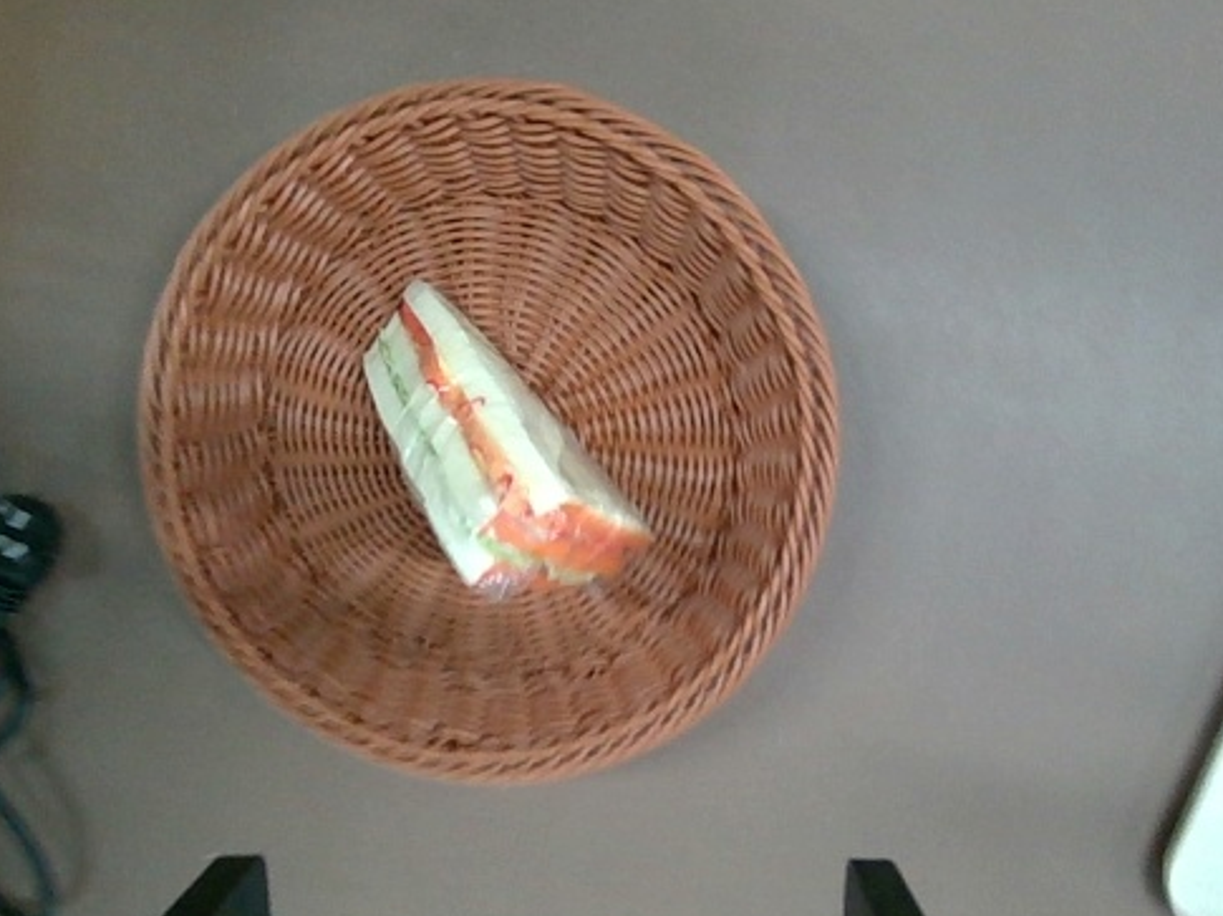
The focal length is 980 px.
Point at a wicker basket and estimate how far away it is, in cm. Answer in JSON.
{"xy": [225, 445], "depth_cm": 43.6}
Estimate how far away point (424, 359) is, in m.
0.392
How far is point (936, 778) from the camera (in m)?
0.490
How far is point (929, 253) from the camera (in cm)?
44.3
